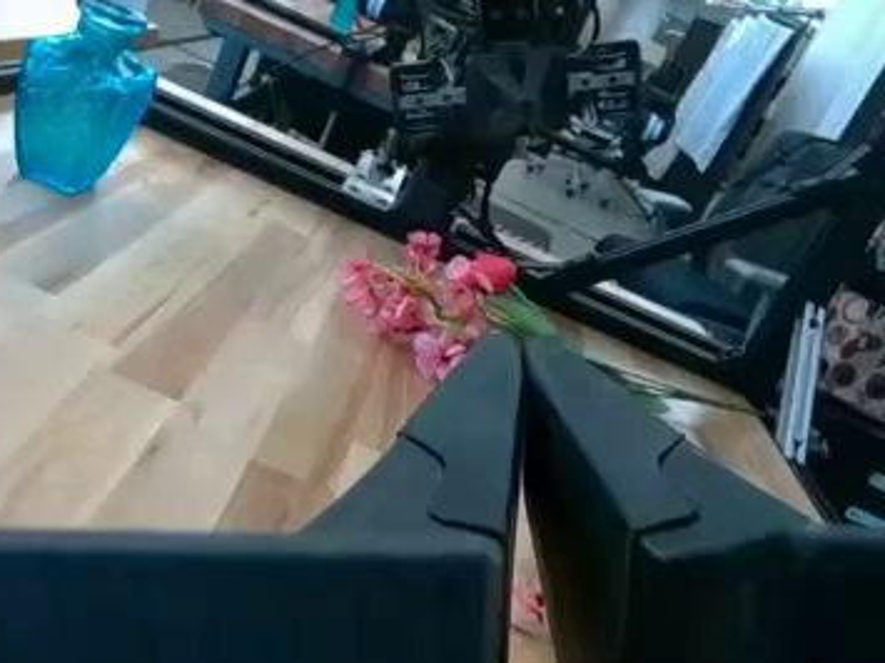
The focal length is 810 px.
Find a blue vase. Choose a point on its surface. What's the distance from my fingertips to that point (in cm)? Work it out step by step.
Where the fingertips would meet: pixel (526, 377), depth: about 11.0 cm
Blue vase: pixel (88, 83), depth: about 52.5 cm
Ahead = object depth - fingertip depth = 52.5 - 11.0 = 41.5 cm
Right of the fingertips: about -24.7 cm
Down from the fingertips: about -11.9 cm
Straight-line distance = sqrt(ahead^2 + right^2 + down^2) = sqrt(41.5^2 + (-24.7)^2 + (-11.9)^2) = 49.7 cm
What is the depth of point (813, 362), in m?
0.733
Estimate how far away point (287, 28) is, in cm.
170.4
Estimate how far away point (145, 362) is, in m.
0.420
